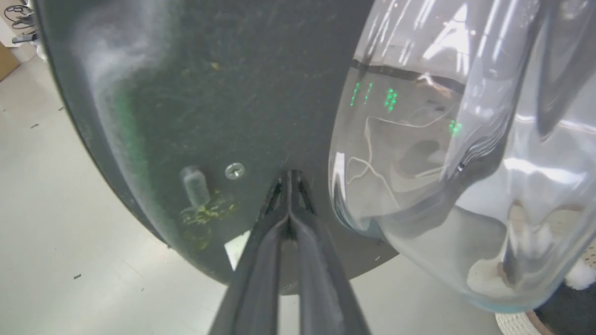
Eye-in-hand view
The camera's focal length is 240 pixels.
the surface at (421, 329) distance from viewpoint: 47cm
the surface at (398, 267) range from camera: 55cm
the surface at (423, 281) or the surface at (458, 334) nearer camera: The surface at (458, 334)
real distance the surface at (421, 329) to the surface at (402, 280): 10cm
